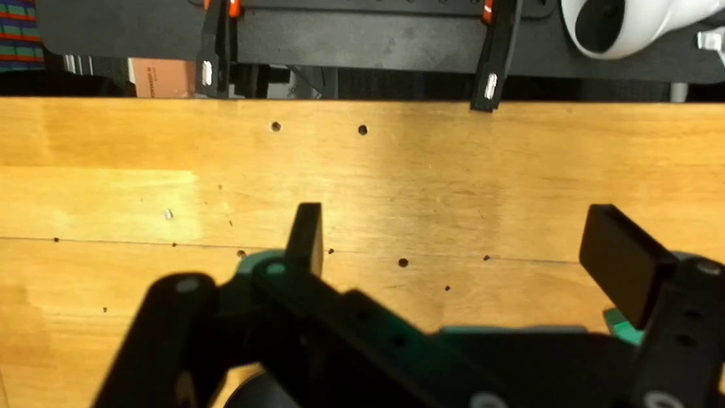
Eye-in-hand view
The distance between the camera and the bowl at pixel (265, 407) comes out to 50.6 cm.
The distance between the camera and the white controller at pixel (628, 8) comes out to 34.2 cm.
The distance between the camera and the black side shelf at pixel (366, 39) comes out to 43.4 cm.
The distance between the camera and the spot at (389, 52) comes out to 43.4 cm.
